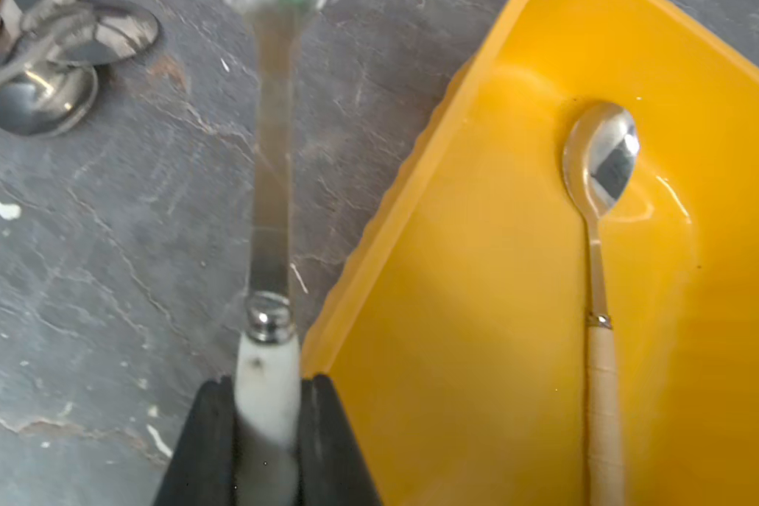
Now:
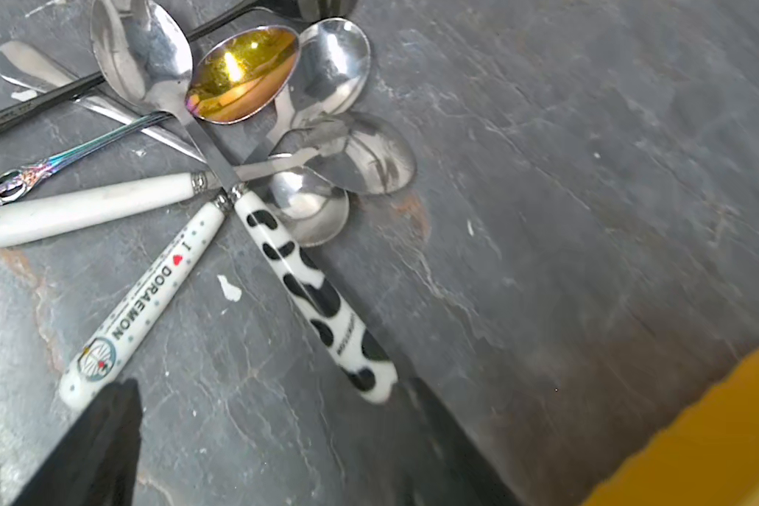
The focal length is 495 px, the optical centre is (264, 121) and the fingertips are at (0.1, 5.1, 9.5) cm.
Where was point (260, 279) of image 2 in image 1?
[36, 187]
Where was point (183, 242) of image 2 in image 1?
out of view
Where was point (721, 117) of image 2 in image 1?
out of view
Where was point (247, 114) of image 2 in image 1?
out of view
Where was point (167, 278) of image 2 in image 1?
out of view
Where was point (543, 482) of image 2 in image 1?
[337, 239]
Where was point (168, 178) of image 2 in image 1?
out of view
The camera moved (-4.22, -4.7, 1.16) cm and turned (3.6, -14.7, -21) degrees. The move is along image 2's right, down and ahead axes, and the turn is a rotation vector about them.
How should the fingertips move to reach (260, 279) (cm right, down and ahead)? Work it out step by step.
In image 1: (36, 187)
Lens distortion: small
Without the rotation = (36, 187) rotated by (-3.6, 14.7, 21) degrees = (160, 154)
Shift in y = 154 − 279 = -125 px
Pixels from centre = 154 − 121 = 33 px
Depth = (focal length × move down − pixels from centre × move ahead) ÷ shift = (495 × (-4.7) − 33 × 1.16) ÷ (-125) = (-2326.5 − 38.28) ÷ (-125) = -2364.78 ÷ (-125) = 18.9 cm
Right of the camera ≈ -0.1 cm
Down from the camera ≈ 5.6 cm
Offset = (right, down, depth) − fingertips = (-0.1, 5.6, 18.9) − (0.1, 5.1, 9.5) = (-0.2, 0.5, 9.4) cm
Would closing now pinch that exact spot? no
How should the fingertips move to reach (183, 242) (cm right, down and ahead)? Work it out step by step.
In image 1: out of view, so can't triangulate
Estimated depth ≈ 19.3 cm
Right of the camera ≈ -3.1 cm
Down from the camera ≈ 4.4 cm
Offset = (right, down, depth) − fingertips = (-3.1, 4.4, 19.3) − (0.1, 5.1, 9.5) = (-3.2, -0.7, 9.8) cm
Would closing now pinch that exact spot? no
